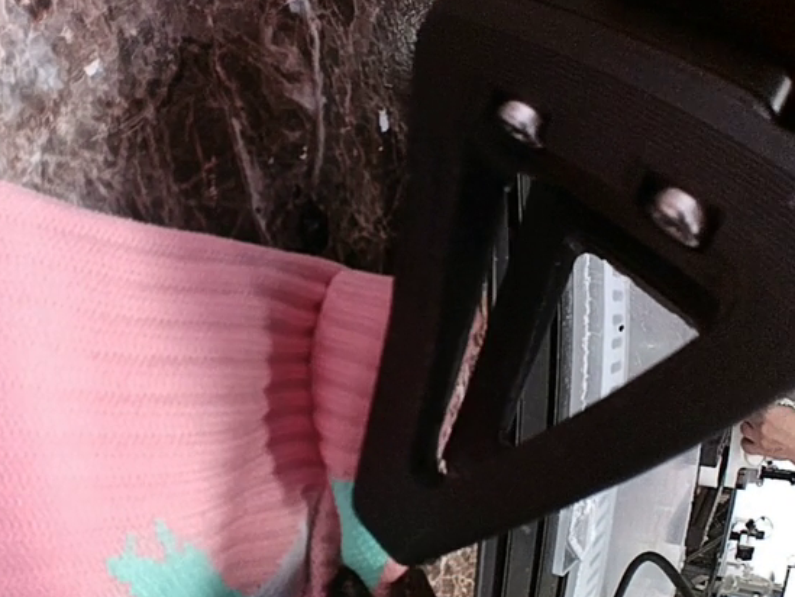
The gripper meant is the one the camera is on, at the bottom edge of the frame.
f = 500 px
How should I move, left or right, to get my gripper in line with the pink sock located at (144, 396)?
left
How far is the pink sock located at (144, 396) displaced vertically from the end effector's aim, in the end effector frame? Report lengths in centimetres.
5.1 cm up
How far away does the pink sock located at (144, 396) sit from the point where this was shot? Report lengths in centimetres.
~6.5 cm
